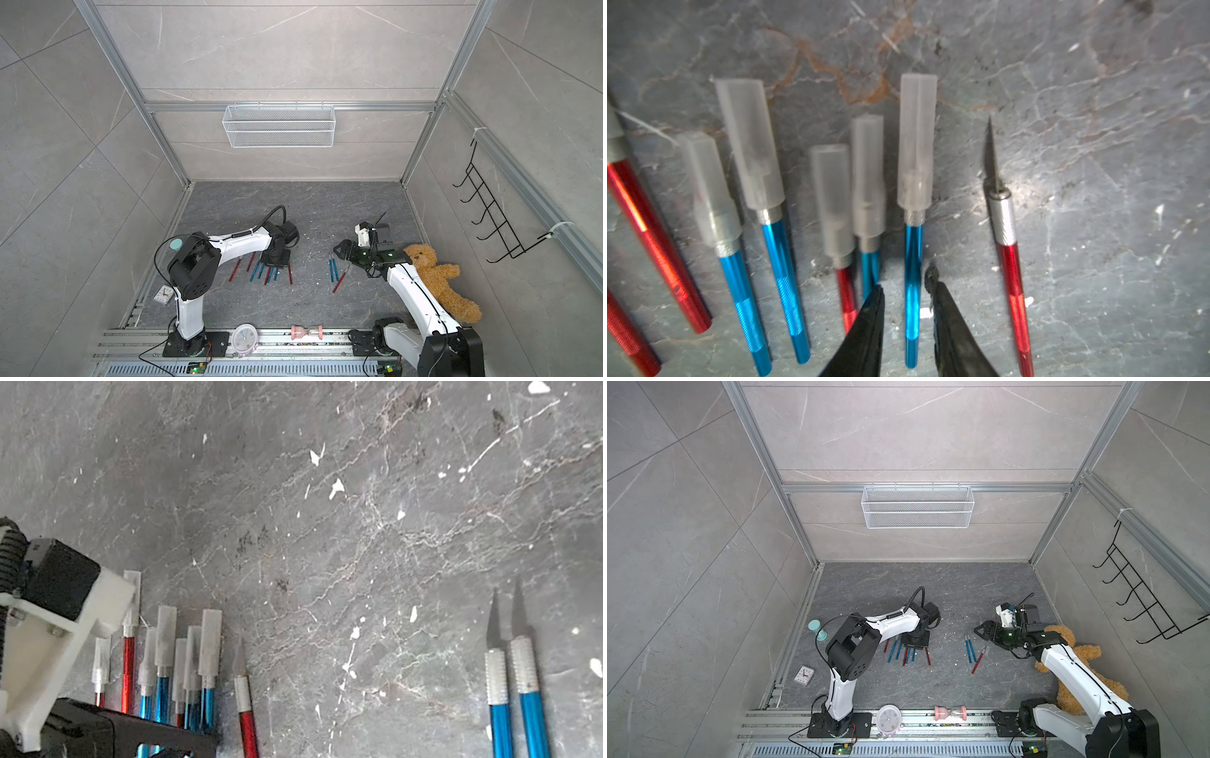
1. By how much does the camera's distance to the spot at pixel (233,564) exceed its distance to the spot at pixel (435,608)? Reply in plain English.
Just about 11.6 centimetres.
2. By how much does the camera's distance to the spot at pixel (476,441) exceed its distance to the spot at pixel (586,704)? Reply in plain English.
Just about 4.7 centimetres.
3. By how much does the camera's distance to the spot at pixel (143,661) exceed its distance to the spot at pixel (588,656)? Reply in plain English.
Just about 22.4 centimetres.
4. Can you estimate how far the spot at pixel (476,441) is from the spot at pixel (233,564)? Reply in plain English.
About 17.7 centimetres, straight-line.
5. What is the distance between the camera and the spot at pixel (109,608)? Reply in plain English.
That's 26.9 centimetres.
